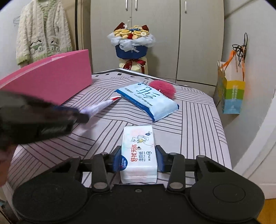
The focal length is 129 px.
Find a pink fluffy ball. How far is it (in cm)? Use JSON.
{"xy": [162, 87], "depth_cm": 29.0}
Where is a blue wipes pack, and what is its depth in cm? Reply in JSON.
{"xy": [148, 100], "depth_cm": 25.1}
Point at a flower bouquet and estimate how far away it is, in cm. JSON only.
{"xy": [131, 45], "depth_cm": 62.1}
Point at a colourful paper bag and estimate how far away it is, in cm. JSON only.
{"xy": [231, 93], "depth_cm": 48.1}
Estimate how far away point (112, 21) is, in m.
0.766
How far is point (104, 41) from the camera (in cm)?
87.1
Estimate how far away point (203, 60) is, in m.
0.811
